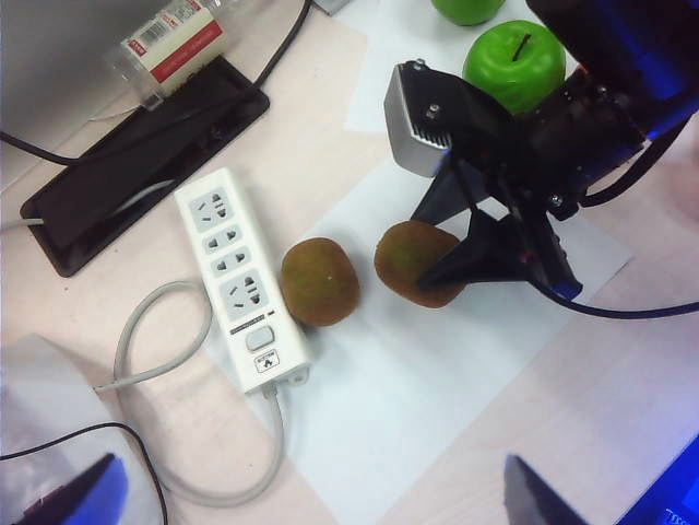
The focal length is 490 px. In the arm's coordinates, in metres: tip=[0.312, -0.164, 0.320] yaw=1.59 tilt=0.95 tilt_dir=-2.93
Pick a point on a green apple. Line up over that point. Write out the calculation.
Green apple: pixel (516, 60)
Spot straight below the gripper: (447, 482)
Gap right in the image: about 0.074 m
Gap up in the image: about 0.299 m
Image right, in the arm's axes = (cos(yaw), sin(yaw)) = (cos(1.59), sin(1.59)) = (-0.019, 1.000)
Image up, in the arm's axes = (-sin(yaw), cos(yaw)) = (-1.000, -0.019)
Move = gap right * image right + gap up * image up = 0.074 * (-0.019, 1.000) + 0.299 * (-1.000, -0.019) = (-0.300, 0.068) m
Goal = tip + move = (0.312, -0.164) + (-0.300, 0.068) = (0.012, -0.096) m
Distance to move = sqrt((-0.300)^2 + 0.068^2) = 0.308 m
Lined up to begin with (within 0.02 m)? 0.308 >= 0.02, so no
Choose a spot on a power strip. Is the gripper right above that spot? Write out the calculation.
Power strip: pixel (265, 341)
Spot straight below the gripper: (447, 482)
Gap right in the image: about -0.128 m
Gap up in the image: about 0.093 m
Image right, in the arm's axes = (cos(yaw), sin(yaw)) = (cos(1.59), sin(1.59)) = (-0.019, 1.000)
Image up, in the arm's axes = (-sin(yaw), cos(yaw)) = (-1.000, -0.019)
Move = gap right * image right + gap up * image up = -0.128 * (-0.019, 1.000) + 0.093 * (-1.000, -0.019) = (-0.091, -0.130) m
Goal = tip + move = (0.312, -0.164) + (-0.091, -0.130) = (0.221, -0.294) m
Distance to move = sqrt((-0.091)^2 + (-0.130)^2) = 0.159 m
Lined up (within 0.02 m)? 0.159 >= 0.02, so no
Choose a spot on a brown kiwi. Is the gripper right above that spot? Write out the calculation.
Brown kiwi: pixel (413, 245)
Spot straight below the gripper: (447, 482)
Gap right in the image: about -0.008 m
Gap up in the image: about 0.147 m
Image right, in the arm's axes = (cos(yaw), sin(yaw)) = (cos(1.59), sin(1.59)) = (-0.019, 1.000)
Image up, in the arm's axes = (-sin(yaw), cos(yaw)) = (-1.000, -0.019)
Move = gap right * image right + gap up * image up = -0.008 * (-0.019, 1.000) + 0.147 * (-1.000, -0.019) = (-0.147, -0.011) m
Goal = tip + move = (0.312, -0.164) + (-0.147, -0.011) = (0.165, -0.175) m
Distance to move = sqrt((-0.147)^2 + (-0.011)^2) = 0.147 m
Lined up (within 0.02 m)? 0.147 >= 0.02, so no
